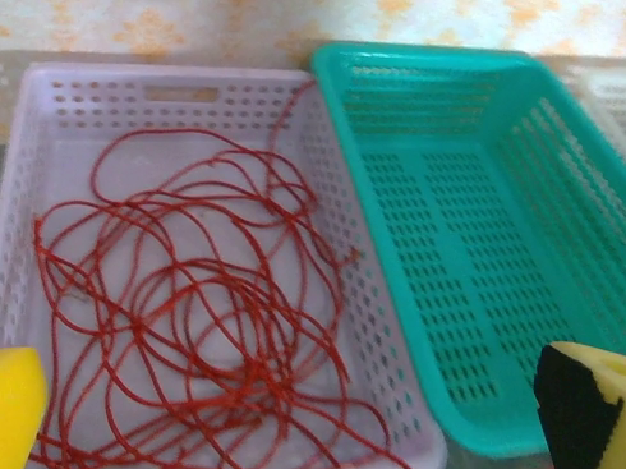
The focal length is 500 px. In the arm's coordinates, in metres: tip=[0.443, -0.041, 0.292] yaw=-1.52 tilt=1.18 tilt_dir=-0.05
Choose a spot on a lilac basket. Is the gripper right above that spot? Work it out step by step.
Lilac basket: pixel (19, 248)
Where the gripper would land: below the picture
Error right in the picture ≈ -0.135 m
Error up in the picture ≈ 0.155 m
Picture right, in the arm's axes = (cos(yaw), sin(yaw)) = (cos(-1.52), sin(-1.52)) = (0.051, -0.999)
Picture up, in the arm's axes = (-sin(yaw), cos(yaw)) = (0.999, 0.051)
Move = error right · picture right + error up · picture up = -0.135 · (0.051, -0.999) + 0.155 · (0.999, 0.051) = (0.148, 0.143) m
Goal = tip + move = (0.443, -0.041) + (0.148, 0.143) = (0.591, 0.102) m
Length of the move = √(0.148² + 0.143²) = 0.206 m
Lined up (within 0.02 m)? 0.206 ≥ 0.02, so no
